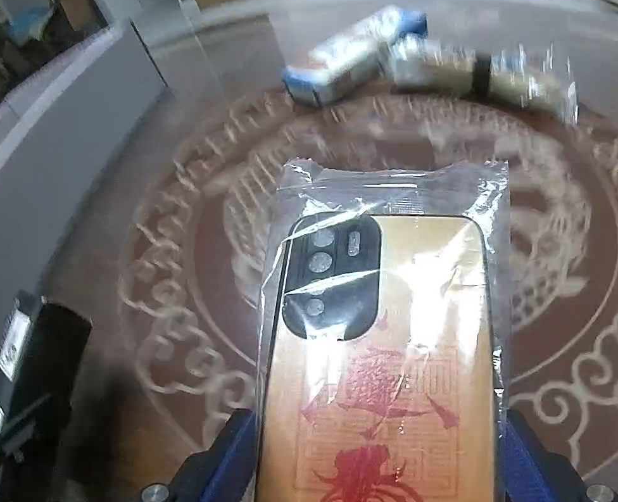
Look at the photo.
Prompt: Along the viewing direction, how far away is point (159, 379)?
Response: 19.2 centimeters

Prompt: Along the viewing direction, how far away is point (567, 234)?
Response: 17.0 centimeters

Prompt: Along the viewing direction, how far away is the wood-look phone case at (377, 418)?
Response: 10.8 centimeters

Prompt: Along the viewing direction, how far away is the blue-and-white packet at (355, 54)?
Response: 28.3 centimeters

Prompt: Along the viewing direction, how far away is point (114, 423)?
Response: 18.6 centimeters

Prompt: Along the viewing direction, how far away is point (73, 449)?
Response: 18.4 centimeters

